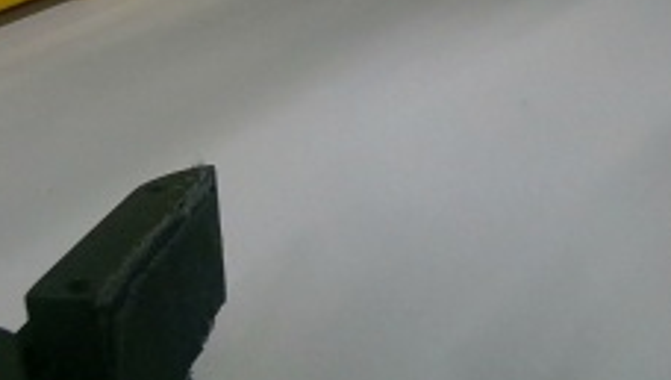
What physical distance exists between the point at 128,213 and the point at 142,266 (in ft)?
0.04

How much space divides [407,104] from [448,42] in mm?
42

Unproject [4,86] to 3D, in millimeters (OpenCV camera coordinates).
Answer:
(-124, -39, 250)

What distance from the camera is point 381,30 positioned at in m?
0.26

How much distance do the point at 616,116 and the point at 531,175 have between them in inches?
1.85

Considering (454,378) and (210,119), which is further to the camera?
(210,119)

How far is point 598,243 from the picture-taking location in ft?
0.62

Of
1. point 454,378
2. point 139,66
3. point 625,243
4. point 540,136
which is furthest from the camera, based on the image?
point 139,66

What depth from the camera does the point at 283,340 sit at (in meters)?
0.17

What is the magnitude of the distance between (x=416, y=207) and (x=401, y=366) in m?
0.05

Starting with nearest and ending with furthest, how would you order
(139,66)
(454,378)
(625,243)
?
(454,378) → (625,243) → (139,66)

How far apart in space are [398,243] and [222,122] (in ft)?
0.27

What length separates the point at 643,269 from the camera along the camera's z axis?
18.2cm

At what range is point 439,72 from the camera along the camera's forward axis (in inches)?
9.67

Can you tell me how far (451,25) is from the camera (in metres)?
0.27

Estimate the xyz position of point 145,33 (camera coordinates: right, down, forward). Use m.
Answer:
(-0.078, -0.065, 0.269)

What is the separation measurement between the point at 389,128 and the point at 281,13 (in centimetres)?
8.5

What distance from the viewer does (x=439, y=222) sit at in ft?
0.65

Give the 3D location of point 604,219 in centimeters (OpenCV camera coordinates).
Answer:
(8.5, 0.9, 19.5)

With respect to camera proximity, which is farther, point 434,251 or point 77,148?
point 77,148

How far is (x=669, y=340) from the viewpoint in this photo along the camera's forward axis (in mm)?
167

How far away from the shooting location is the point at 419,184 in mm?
208
